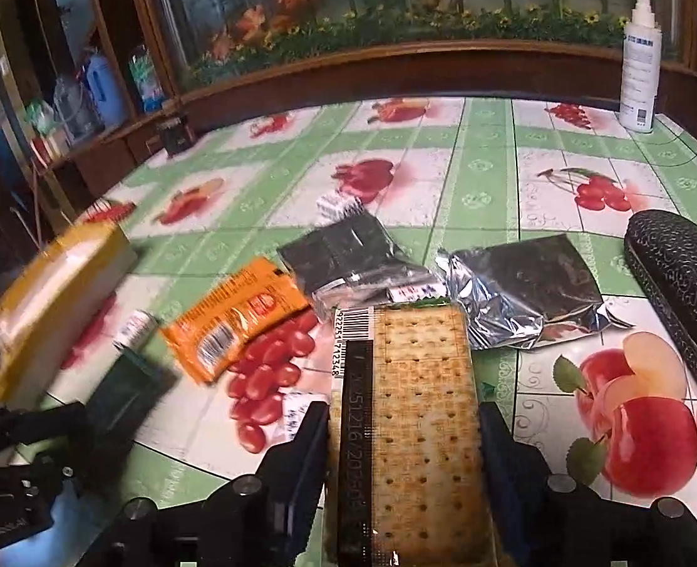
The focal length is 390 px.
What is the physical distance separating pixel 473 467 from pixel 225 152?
1.688 feet

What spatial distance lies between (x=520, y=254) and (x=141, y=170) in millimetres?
603

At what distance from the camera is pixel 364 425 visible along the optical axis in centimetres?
10.5

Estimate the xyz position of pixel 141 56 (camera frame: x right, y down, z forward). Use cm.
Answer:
(-83.9, -89.0, 116.3)

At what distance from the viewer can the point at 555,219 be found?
0.238 meters

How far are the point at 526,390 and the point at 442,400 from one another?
0.246 feet

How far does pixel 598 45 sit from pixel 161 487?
4.293 feet

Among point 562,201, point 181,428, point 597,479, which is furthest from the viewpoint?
point 562,201

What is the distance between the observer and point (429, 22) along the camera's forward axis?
945mm

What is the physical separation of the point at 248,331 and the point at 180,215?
0.233 m

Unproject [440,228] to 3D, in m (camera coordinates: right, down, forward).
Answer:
(0.063, -0.038, 0.259)

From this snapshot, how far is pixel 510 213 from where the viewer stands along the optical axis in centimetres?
25.6

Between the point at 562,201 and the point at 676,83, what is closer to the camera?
the point at 562,201

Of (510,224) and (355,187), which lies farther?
(355,187)

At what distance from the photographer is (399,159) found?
1.158ft

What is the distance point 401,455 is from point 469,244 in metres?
0.173

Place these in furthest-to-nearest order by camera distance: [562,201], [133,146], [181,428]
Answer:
[133,146] > [562,201] > [181,428]

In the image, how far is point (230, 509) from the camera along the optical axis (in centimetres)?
6.6

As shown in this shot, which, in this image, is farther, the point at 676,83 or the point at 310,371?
the point at 676,83

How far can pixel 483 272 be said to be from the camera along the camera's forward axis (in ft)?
0.598

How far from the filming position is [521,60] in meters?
0.888

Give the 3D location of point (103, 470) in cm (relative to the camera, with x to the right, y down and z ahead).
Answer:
(-14.8, 10.3, 17.3)

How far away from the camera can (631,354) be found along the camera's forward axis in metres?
0.152
